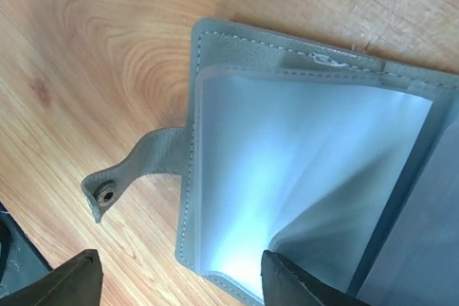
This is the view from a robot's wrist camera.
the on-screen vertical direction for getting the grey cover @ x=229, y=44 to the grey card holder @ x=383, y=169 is down
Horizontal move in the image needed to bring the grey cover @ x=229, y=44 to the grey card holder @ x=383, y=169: right.
